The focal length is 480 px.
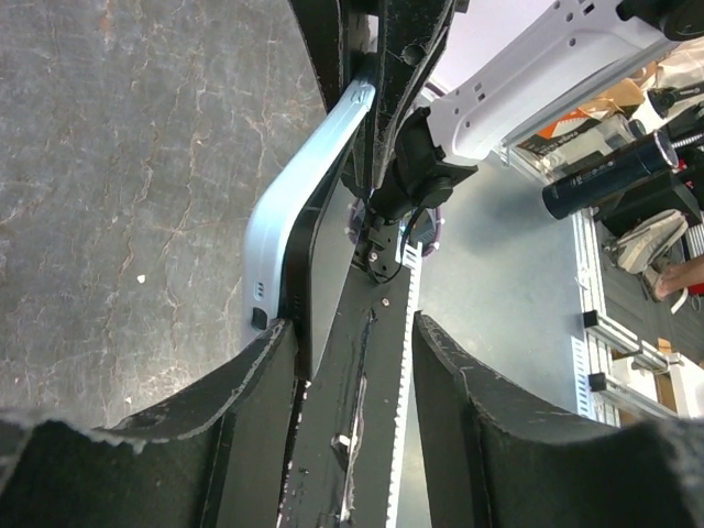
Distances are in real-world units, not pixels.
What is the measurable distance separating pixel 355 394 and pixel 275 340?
386 mm

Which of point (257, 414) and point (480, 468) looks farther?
point (257, 414)

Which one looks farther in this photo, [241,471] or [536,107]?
[536,107]

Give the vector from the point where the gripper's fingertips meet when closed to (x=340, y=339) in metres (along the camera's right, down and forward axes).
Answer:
(-0.013, 0.060, 0.348)

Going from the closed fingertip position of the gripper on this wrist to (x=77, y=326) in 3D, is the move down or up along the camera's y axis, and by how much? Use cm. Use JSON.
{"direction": "down", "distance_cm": 2.8}

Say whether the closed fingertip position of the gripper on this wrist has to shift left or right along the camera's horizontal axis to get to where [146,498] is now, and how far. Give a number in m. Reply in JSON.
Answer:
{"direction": "left", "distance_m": 0.021}

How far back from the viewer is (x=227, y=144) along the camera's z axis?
1.635 feet

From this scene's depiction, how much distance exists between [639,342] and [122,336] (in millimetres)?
867

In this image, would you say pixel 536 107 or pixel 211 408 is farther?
pixel 536 107

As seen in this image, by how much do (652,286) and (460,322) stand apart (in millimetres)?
3263

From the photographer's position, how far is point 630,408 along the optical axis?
78.6 cm

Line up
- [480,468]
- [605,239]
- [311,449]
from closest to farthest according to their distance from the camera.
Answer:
1. [480,468]
2. [311,449]
3. [605,239]

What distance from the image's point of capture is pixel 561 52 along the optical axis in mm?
360

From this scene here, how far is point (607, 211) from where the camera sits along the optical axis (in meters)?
3.222

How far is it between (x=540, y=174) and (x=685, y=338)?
3.172 m

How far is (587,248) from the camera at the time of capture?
0.917 metres

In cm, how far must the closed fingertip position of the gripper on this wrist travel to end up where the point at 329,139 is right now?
6.1

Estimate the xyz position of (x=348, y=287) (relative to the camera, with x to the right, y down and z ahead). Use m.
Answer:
(-0.004, 0.026, 0.525)

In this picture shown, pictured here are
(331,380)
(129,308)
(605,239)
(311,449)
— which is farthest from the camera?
(605,239)

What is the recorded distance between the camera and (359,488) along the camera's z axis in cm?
44.8

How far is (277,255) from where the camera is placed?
132 mm

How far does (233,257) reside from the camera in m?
0.458

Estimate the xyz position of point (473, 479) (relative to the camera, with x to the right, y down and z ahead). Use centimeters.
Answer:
(1.6, 2.9, 6.4)

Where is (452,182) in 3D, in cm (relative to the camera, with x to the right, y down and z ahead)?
(10.7, -8.7, 50.3)

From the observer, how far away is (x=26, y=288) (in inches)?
13.65

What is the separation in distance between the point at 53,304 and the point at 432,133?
35.8cm

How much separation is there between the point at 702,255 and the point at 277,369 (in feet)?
12.628
